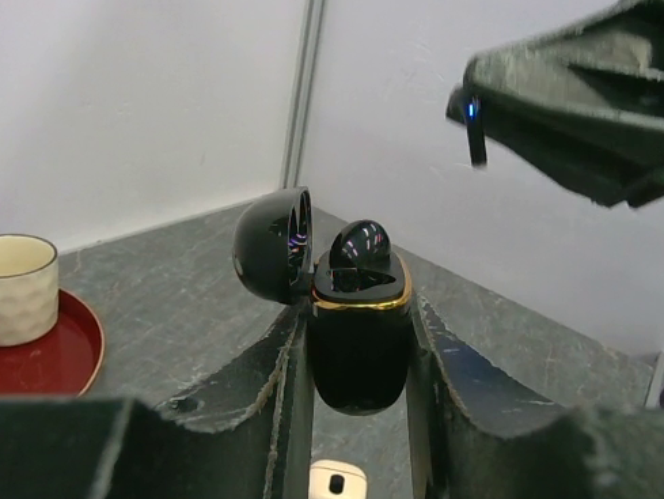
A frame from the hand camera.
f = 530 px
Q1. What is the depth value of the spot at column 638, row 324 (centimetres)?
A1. 75.0 cm

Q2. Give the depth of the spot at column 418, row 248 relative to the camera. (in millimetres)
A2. 944 mm

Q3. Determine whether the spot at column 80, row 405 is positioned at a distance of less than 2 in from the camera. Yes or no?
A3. yes

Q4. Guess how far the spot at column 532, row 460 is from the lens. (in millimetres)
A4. 43 mm

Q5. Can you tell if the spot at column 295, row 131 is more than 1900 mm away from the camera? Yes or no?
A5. no

